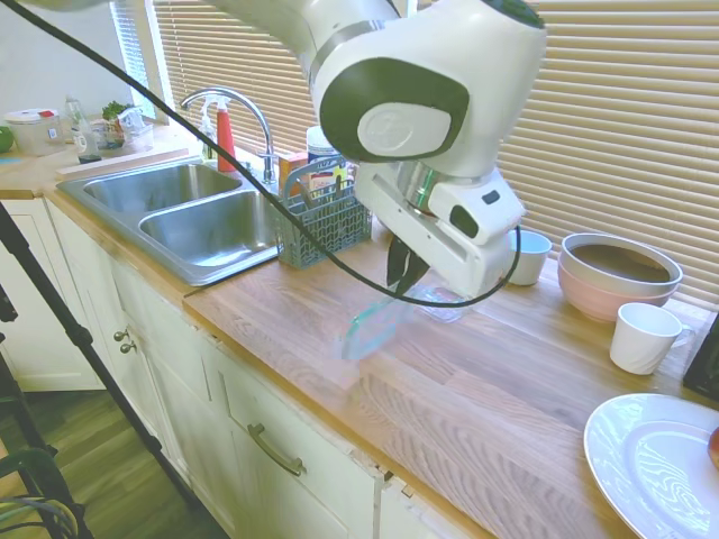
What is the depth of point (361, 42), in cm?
30.1
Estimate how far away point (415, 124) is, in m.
0.314
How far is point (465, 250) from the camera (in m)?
0.428
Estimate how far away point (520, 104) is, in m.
0.344
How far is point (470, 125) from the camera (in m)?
0.343
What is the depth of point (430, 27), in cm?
30.0
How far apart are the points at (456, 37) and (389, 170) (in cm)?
17.4
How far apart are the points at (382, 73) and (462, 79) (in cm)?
6.2
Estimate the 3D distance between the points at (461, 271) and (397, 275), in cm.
11.4
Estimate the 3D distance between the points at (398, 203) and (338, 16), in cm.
19.4
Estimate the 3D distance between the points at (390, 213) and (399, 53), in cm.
21.2
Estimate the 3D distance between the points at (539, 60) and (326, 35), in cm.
16.0
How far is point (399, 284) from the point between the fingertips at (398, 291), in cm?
3.0
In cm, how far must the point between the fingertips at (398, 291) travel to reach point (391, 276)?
3.1
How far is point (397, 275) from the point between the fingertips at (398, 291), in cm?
3.9
